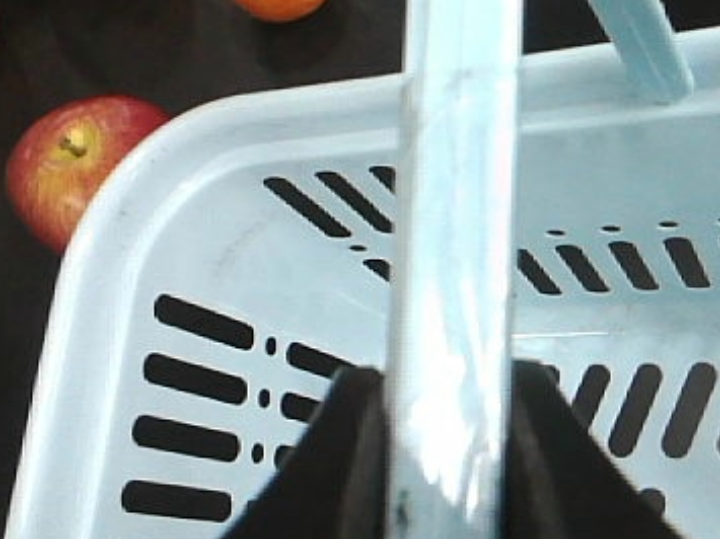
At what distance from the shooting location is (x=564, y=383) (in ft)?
1.132

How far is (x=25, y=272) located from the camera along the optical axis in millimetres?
584

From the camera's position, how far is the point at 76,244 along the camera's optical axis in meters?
0.263

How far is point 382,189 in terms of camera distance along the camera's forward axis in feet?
0.898

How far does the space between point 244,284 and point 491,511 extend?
0.709 feet

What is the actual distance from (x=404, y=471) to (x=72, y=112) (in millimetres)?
465

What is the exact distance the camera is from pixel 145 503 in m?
0.277

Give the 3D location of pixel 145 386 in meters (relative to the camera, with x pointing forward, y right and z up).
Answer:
(0.272, -0.056, -0.030)

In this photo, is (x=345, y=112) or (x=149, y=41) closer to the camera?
(x=345, y=112)

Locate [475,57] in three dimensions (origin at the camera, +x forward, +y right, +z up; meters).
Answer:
(0.119, 0.014, 0.025)

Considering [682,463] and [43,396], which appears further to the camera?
[682,463]

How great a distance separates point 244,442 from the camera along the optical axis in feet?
0.998

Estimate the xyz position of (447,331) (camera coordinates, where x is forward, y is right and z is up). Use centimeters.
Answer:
(10.8, 0.9, -0.7)

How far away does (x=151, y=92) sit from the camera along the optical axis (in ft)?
2.035

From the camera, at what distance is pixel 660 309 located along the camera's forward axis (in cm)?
33.0

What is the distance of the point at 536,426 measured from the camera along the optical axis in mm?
100

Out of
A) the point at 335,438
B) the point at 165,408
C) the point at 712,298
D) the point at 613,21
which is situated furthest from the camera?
the point at 712,298

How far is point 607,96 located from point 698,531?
15.6 centimetres

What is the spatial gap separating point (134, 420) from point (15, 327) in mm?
329

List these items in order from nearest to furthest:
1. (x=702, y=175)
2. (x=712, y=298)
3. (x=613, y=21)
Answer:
(x=613, y=21)
(x=702, y=175)
(x=712, y=298)

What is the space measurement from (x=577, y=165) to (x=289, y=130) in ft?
0.251

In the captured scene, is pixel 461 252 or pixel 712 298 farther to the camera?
pixel 712 298

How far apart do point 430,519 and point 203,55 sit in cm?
56.4
